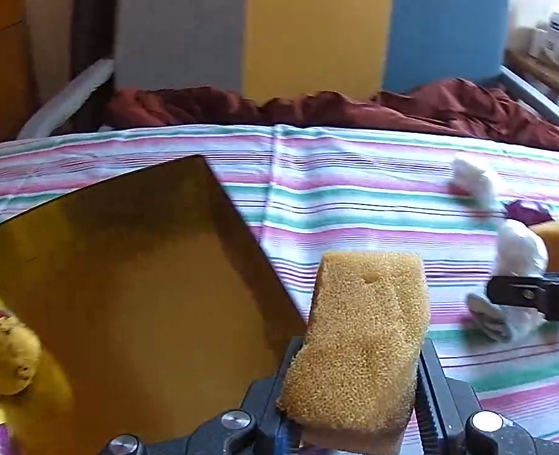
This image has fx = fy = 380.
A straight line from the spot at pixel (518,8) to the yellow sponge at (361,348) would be 157.1 cm long.
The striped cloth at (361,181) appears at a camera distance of 41.5 cm.
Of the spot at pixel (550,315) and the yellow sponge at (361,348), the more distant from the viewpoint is the spot at pixel (550,315).
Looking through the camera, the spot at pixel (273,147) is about 46.7 cm away.
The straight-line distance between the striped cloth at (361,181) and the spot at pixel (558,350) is 27.0 cm.
